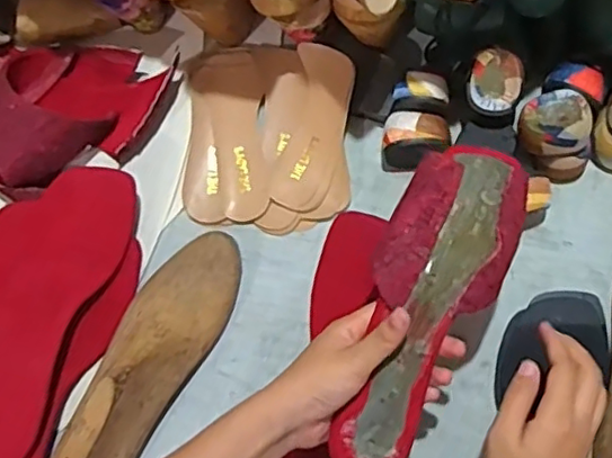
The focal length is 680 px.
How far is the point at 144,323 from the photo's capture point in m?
0.564

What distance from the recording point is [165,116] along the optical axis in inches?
26.27

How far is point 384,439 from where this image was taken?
0.465m

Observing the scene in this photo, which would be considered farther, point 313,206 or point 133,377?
point 313,206

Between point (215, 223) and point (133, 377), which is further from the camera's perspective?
point (215, 223)

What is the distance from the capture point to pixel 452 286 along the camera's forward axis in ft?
1.516

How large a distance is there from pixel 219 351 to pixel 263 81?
255 millimetres

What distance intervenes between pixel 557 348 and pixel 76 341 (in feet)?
1.276

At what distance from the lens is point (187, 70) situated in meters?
0.664

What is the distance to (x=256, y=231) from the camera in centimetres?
63.0

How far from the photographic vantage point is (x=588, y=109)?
54.9 cm

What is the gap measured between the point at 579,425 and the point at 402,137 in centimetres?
27.9

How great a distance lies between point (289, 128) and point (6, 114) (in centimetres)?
24.2

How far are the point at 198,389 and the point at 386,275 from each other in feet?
0.740

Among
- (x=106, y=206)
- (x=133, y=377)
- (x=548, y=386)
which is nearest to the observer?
(x=548, y=386)

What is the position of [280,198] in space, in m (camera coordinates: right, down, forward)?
(-0.022, -0.029, 0.632)

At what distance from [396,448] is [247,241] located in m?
0.240

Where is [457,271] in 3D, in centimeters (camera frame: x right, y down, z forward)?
(10.5, 2.9, 46.3)

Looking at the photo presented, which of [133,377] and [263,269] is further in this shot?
[263,269]

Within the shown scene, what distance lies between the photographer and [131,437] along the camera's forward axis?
56.2 centimetres

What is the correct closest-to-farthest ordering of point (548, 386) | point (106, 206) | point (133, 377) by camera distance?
point (548, 386) → point (133, 377) → point (106, 206)

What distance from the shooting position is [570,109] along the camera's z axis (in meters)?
0.553

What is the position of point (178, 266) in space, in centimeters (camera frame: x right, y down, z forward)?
(-10.7, 3.1, 60.7)
